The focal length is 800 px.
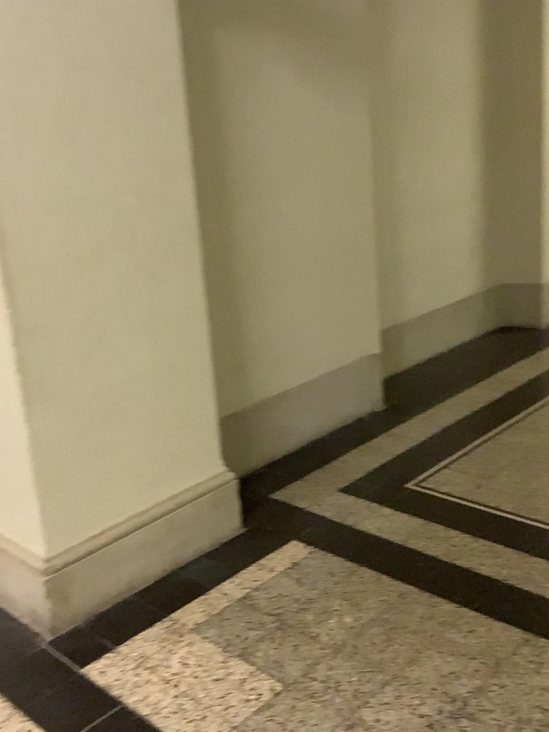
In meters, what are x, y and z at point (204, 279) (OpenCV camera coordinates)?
(-0.29, -0.36, 3.30)

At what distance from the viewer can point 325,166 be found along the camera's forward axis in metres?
3.73

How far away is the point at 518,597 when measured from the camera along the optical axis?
8.35 ft

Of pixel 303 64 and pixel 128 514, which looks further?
pixel 303 64

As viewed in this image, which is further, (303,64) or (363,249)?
(363,249)

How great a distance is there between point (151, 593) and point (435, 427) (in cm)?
177

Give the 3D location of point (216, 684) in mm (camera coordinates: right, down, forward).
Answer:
(-162, 879, 2268)

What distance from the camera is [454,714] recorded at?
210 cm

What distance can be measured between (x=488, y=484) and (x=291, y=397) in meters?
0.97

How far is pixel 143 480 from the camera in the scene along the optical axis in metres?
2.79

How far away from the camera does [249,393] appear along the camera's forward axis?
358cm

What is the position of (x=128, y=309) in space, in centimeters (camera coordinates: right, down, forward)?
(-48, -18, 263)

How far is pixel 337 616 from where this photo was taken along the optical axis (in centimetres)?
255

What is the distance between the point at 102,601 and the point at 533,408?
97.0 inches

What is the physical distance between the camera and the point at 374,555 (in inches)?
112

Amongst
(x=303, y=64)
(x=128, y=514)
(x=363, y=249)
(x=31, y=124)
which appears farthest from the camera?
(x=363, y=249)

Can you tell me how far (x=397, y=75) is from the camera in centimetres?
448

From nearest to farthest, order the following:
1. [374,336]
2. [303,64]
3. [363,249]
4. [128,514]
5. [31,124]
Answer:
[31,124], [128,514], [303,64], [363,249], [374,336]

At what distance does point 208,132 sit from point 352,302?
1213 mm

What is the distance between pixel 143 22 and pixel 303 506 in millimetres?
1901

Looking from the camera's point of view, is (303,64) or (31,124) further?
(303,64)

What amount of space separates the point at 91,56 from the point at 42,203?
477 millimetres

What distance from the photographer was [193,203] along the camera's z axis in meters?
2.90
